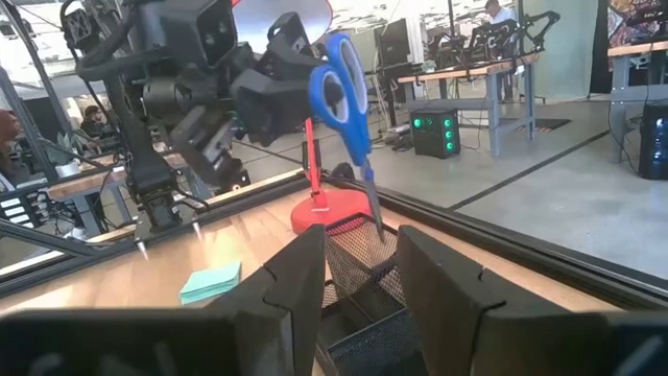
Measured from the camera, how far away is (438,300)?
7.5 cm

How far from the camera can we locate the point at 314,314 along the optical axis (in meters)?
0.084

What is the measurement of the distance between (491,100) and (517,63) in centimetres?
38.9

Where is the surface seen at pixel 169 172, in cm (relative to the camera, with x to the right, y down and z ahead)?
(-32.4, -2.8, 66.7)

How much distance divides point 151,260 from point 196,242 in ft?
0.265

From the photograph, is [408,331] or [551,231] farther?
[551,231]

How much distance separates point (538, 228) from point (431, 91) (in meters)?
2.321

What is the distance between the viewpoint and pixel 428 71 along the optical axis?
3477 mm

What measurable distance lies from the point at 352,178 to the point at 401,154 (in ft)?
10.668

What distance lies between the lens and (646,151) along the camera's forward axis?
2.316 meters

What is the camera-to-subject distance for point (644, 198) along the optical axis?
1974 mm

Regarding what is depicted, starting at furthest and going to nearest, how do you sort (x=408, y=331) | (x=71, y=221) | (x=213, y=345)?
(x=71, y=221) > (x=408, y=331) > (x=213, y=345)

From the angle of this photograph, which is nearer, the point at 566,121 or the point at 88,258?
the point at 88,258

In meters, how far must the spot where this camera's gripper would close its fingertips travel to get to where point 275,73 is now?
0.225

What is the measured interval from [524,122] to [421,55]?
1328 mm

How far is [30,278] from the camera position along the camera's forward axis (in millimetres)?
611

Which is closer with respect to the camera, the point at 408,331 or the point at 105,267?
the point at 408,331

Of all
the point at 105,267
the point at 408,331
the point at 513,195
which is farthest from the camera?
the point at 513,195

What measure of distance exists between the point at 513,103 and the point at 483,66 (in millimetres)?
989

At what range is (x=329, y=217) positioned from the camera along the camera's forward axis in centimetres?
56.0

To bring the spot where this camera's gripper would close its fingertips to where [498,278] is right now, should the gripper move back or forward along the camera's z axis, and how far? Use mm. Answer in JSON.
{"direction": "back", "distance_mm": 40}

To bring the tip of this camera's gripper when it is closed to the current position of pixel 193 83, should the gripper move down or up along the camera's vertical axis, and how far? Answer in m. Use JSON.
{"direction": "up", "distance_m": 0.111}

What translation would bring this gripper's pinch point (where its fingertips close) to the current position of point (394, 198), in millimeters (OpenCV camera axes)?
(96, 3, 495)

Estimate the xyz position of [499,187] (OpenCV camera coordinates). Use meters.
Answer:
(1.239, 0.003, 2.532)

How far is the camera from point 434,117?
11.150 ft

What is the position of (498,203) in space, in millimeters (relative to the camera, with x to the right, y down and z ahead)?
(1120, 110, 2303)

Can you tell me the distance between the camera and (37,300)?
1.828 ft
